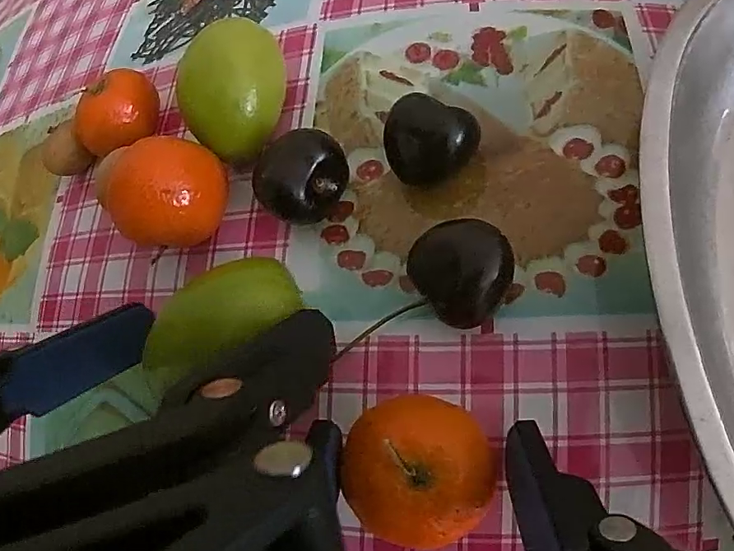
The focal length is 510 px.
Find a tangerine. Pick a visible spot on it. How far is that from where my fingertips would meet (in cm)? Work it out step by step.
Where the fingertips would meet: at (422, 443), depth ≈ 12.9 cm
Tangerine: at (419, 469), depth ≈ 10.3 cm
Ahead = object depth - fingertip depth = 10.3 - 12.9 = -2.6 cm
Right of the fingertips ≈ -0.1 cm
Down from the fingertips ≈ -0.2 cm
Distance = √(ahead² + right² + down²) = √((-2.6)² + (-0.1)² + (-0.2)²) = 2.6 cm
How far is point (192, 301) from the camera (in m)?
0.12
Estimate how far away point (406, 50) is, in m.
0.17
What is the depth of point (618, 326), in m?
0.13
